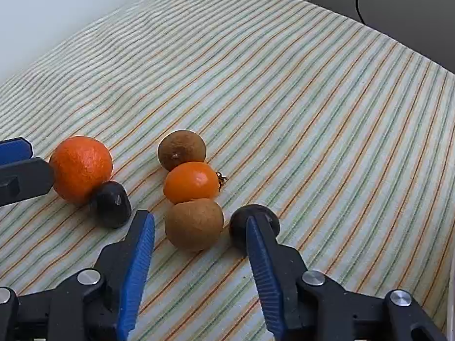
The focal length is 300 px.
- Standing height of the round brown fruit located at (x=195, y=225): 0.021 m.
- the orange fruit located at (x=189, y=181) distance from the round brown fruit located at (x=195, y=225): 0.025 m.
